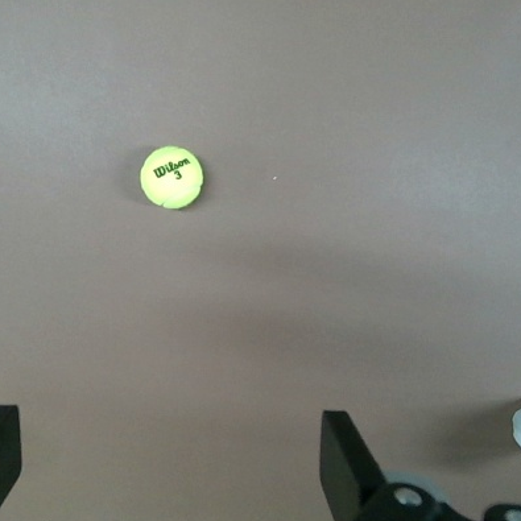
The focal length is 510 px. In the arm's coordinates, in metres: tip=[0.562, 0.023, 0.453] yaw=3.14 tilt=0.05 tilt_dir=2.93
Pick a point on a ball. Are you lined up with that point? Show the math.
Ball: pixel (170, 173)
Going straight down, the gripper lands at: (176, 260)
Gap right in the picture ≈ -0.004 m
Gap up in the picture ≈ 0.102 m
Picture right, in the arm's axes = (cos(yaw), sin(yaw)) = (cos(3.14), sin(3.14)) = (-1.000, 0.002)
Picture up, in the arm's axes = (-sin(yaw), cos(yaw)) = (-0.002, -1.000)
Move = gap right × picture right + gap up × picture up = -0.004 × (-1.000, 0.002) + 0.102 × (-0.002, -1.000) = (0.004, -0.102) m
Target = tip + move = (0.562, 0.023) + (0.004, -0.102) = (0.566, -0.079) m
Length of the move = √(0.004² + (-0.102)²) = 0.102 m
Lined up (within 0.02 m)? 0.102 ≥ 0.02, so no
